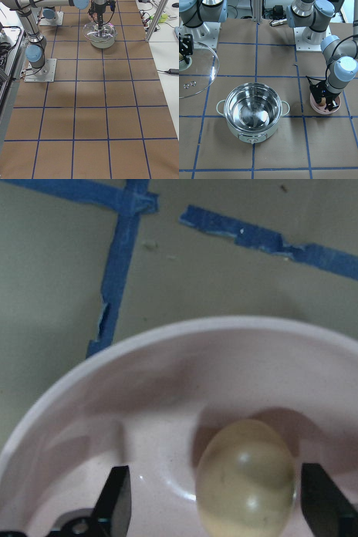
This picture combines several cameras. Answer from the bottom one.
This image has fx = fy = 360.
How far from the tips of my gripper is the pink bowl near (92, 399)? 6.5 centimeters
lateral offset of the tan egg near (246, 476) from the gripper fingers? right by 1.1 centimeters
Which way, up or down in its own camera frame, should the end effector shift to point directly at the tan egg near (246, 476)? up
